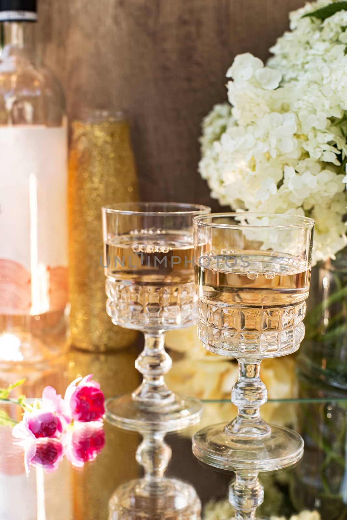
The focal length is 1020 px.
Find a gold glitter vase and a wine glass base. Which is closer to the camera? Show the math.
Gold glitter vase: at (85, 237), depth ≈ 79.3 cm
Wine glass base: at (247, 449), depth ≈ 61.6 cm
Comparison: 61.6 < 79.3
Closer to the camera: wine glass base
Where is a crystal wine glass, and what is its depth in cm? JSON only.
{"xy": [151, 304], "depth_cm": 66.0}
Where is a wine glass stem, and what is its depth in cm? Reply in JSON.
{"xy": [248, 402], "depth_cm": 62.1}
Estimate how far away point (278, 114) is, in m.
0.659
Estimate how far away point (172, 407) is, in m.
0.687
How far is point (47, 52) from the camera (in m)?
0.829
